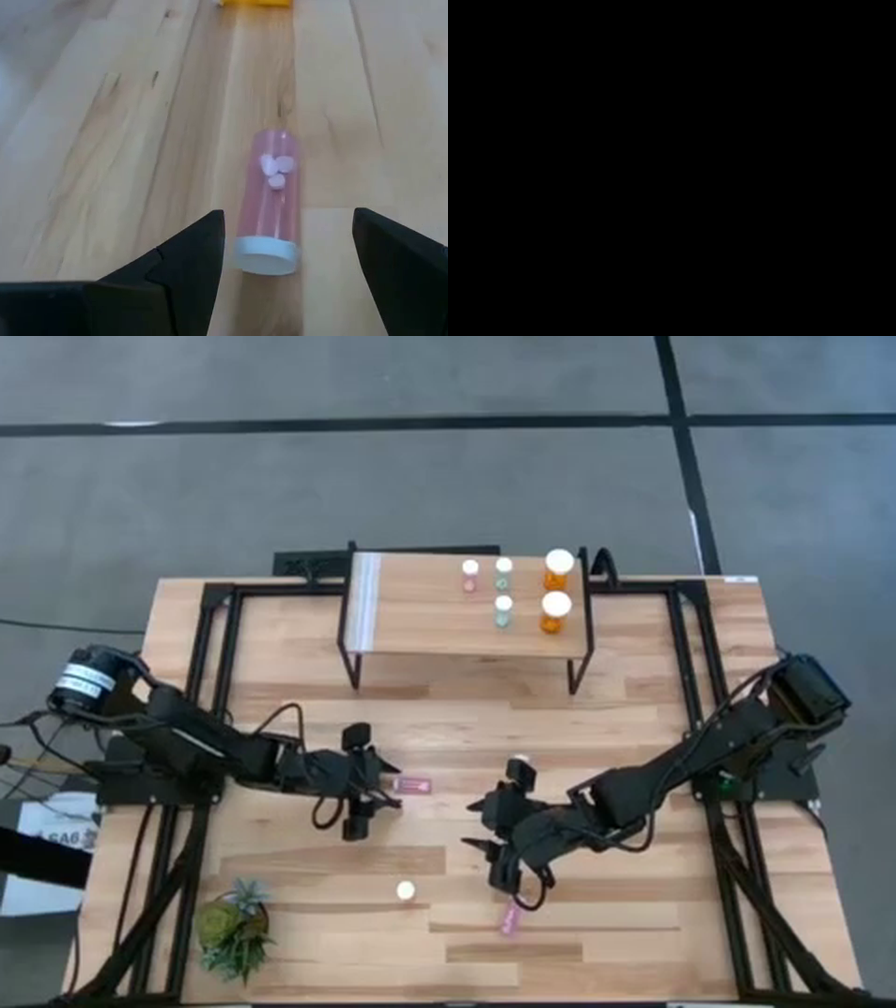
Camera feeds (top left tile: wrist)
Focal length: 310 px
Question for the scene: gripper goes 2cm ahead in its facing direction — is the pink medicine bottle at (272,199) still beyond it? Yes.
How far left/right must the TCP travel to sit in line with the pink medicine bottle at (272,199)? Left 0.5cm.
